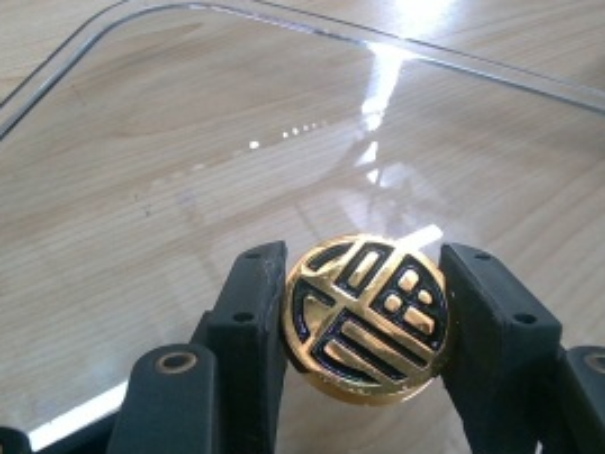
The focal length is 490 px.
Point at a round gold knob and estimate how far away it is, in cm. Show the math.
Pixel: (367, 315)
Edge pixels: (366, 234), (366, 403)
Apparent size = 403 - 234 = 169 px
True size ≈ 3.4 cm
Depth = focal length · true size / apparent size = 490 · 3.4 / 169 = 9.9 cm
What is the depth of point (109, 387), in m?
0.132
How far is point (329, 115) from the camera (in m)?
0.192
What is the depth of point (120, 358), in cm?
13.6
